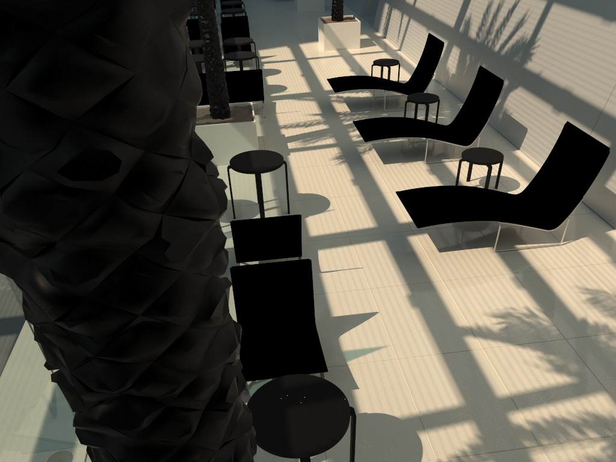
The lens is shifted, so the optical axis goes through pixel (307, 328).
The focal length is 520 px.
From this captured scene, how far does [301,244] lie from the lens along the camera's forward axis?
555 centimetres

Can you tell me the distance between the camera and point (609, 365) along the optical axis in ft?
15.4

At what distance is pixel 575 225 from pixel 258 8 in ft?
58.9

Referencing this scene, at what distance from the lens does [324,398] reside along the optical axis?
3.46 metres

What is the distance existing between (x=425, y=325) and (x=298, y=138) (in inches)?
214

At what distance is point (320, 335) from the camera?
513cm

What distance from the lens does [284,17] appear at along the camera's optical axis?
18294 mm

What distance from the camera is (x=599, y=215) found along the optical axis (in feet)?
22.2

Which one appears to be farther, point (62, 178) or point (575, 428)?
point (575, 428)

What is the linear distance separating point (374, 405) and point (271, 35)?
49.8ft

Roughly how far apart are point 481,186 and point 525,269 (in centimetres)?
215

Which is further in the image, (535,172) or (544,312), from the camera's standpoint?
(535,172)

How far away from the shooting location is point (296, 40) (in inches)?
609

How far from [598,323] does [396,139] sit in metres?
5.25

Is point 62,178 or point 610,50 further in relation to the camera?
point 610,50

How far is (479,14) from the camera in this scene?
10.0 m

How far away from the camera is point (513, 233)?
256 inches

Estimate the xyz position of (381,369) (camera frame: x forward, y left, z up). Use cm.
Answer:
(475, -66, -37)

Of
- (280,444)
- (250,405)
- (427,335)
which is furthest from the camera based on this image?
(427,335)

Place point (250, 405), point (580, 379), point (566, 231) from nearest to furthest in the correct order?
point (250, 405) → point (580, 379) → point (566, 231)

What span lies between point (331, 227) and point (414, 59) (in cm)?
859

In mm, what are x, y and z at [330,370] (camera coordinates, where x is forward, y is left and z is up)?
(4750, -204, -383)

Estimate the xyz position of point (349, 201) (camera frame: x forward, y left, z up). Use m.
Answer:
(7.33, -0.58, 1.78)
